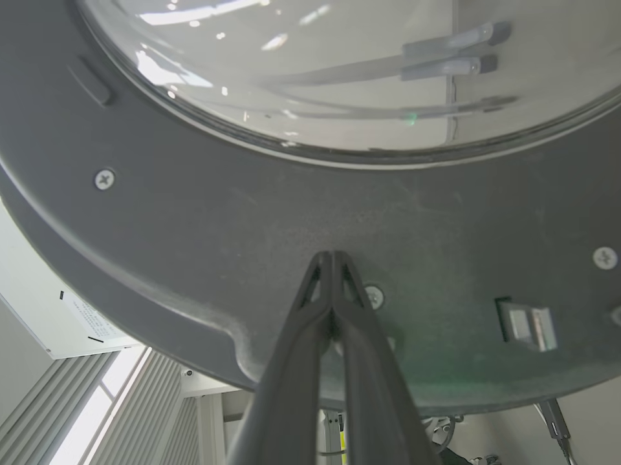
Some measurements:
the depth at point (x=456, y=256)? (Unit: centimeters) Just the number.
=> 12.1
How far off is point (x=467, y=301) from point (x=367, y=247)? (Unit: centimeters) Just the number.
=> 4.3
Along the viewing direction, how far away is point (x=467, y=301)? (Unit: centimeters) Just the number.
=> 11.6
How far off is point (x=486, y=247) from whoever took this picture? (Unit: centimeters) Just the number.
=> 12.1
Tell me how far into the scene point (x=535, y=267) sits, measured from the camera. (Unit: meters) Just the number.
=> 0.116
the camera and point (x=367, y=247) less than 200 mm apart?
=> yes
